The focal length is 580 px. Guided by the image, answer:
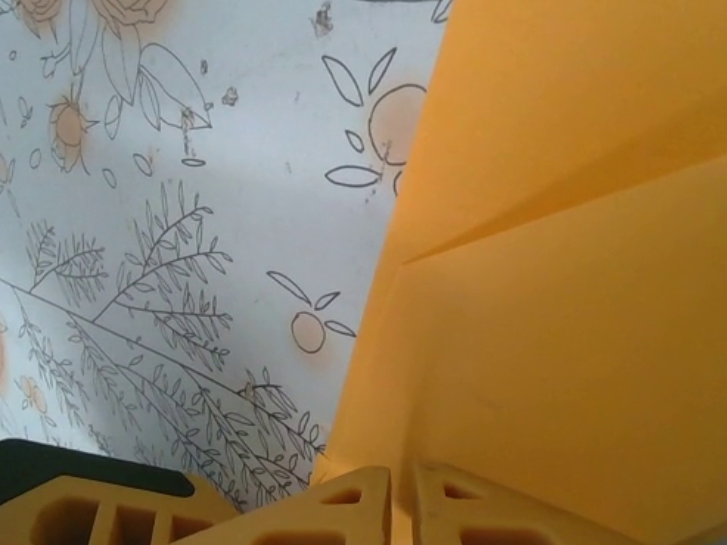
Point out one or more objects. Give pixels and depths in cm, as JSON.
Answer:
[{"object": "orange paper", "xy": [634, 255], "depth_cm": 6.3}]

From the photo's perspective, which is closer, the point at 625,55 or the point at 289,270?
the point at 625,55

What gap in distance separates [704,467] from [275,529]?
5.1cm

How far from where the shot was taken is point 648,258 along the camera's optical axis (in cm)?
6.2

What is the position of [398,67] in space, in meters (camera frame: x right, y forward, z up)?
(0.005, 0.083, 0.029)

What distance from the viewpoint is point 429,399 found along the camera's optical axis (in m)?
0.09

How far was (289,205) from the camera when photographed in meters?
0.10

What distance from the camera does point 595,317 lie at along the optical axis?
6.7 cm

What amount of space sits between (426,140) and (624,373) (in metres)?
0.04

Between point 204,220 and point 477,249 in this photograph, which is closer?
point 477,249

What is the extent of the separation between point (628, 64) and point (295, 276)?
6.5 centimetres

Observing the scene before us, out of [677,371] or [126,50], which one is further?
[126,50]

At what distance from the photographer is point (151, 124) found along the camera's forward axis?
12.6 cm

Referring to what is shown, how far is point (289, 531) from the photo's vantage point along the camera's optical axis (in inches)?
2.83

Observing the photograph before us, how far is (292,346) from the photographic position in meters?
0.11

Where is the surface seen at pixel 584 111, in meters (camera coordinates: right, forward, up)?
(0.025, 0.065, 0.019)

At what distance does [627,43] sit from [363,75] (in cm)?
3.9

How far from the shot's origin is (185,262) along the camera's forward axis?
0.13 metres
